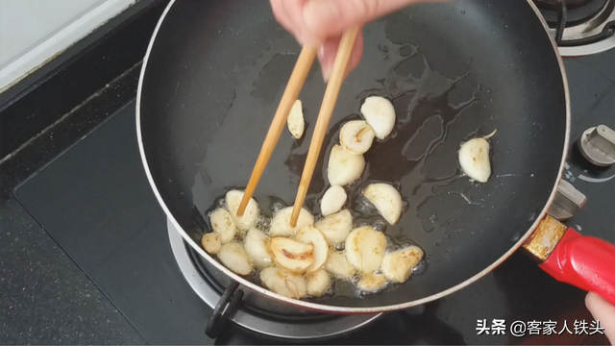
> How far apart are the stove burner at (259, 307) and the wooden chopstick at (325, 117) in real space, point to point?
Somewhere around 0.151 metres.
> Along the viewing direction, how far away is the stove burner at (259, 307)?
0.450 metres or so.
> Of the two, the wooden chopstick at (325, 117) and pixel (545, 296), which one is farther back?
Pixel (545, 296) is more distant.
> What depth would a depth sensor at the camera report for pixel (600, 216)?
0.476 metres or so.
